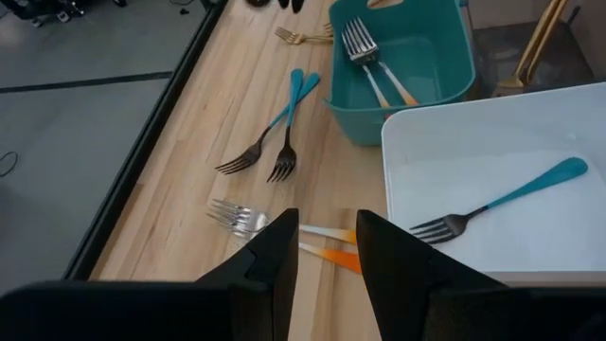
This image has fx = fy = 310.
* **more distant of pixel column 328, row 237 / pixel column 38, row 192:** pixel column 38, row 192
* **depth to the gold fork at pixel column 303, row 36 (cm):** 51.0
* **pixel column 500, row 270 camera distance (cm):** 26.1
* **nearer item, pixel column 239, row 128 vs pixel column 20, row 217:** pixel column 239, row 128
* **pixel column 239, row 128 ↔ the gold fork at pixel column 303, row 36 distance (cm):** 19.9
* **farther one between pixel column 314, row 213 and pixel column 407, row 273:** pixel column 314, row 213
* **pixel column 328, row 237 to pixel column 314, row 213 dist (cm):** 3.2
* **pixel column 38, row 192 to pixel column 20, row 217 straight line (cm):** 16.3
